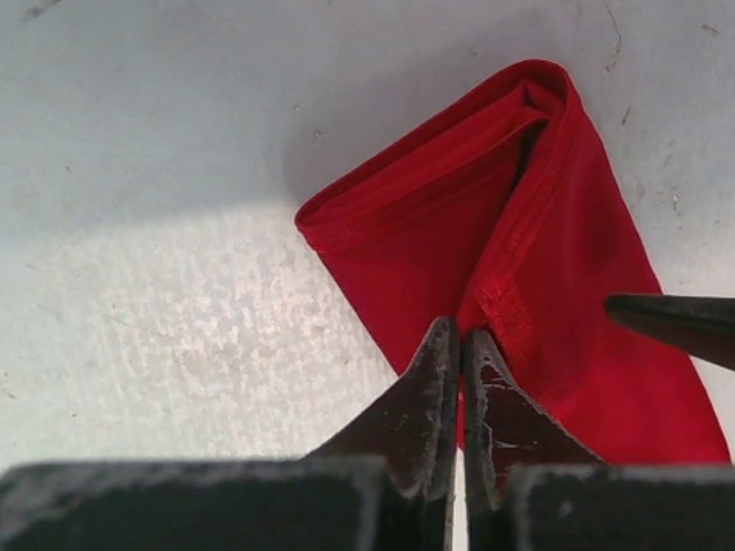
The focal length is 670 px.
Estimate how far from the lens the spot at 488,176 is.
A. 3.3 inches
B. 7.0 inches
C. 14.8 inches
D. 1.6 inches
B

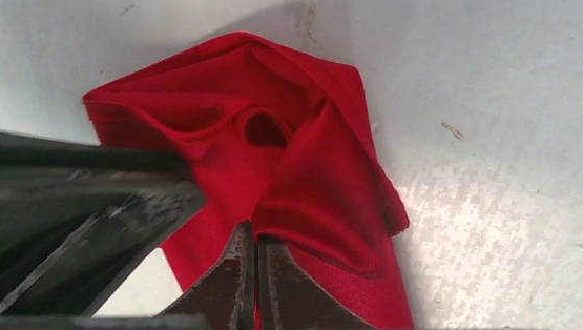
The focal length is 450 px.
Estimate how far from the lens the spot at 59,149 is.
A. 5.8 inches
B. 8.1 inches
A

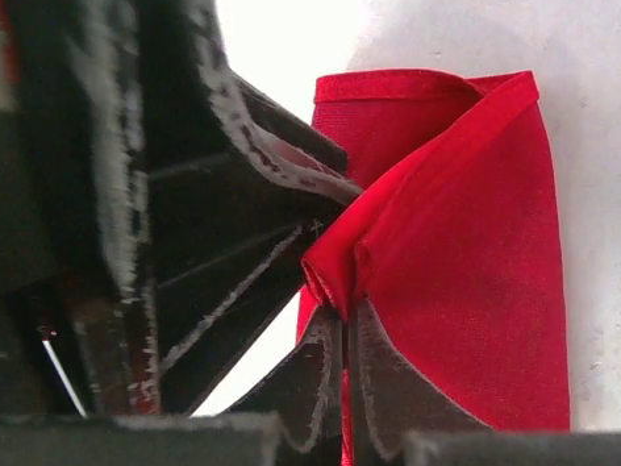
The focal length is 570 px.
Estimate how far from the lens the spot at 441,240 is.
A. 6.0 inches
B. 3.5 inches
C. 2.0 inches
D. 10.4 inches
A

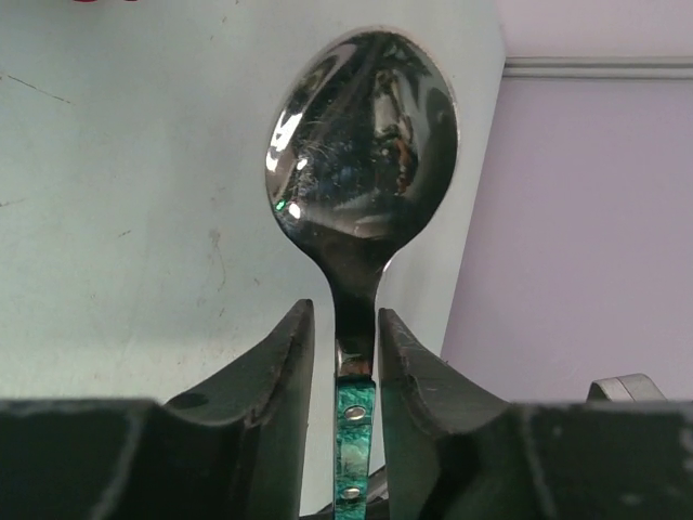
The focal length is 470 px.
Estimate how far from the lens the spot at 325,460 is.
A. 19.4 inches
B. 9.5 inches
A

